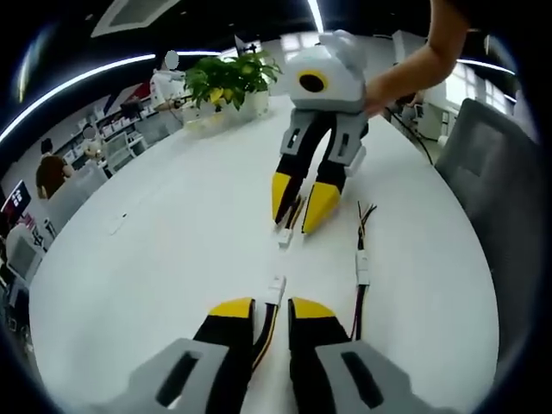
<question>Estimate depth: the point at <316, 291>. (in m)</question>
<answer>Roughly 0.132 metres.</answer>
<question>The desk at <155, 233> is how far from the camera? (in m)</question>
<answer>About 0.221 metres.</answer>
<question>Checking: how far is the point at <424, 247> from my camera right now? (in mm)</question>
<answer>Roughly 136 millimetres.</answer>
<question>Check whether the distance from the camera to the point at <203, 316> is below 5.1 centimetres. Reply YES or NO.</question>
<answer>NO</answer>
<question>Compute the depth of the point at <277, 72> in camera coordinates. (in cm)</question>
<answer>Close to 58.4 centimetres.</answer>
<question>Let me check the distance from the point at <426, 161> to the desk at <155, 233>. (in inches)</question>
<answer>About 19.6 inches.</answer>
